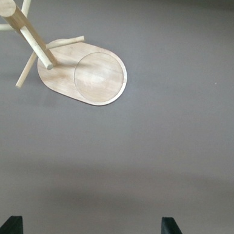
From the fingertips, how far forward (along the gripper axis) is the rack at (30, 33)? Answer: About 17.1 centimeters
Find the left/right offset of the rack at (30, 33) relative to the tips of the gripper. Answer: Left by 9.6 centimeters
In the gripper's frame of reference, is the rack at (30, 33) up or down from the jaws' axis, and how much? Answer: Up by 18.4 centimeters
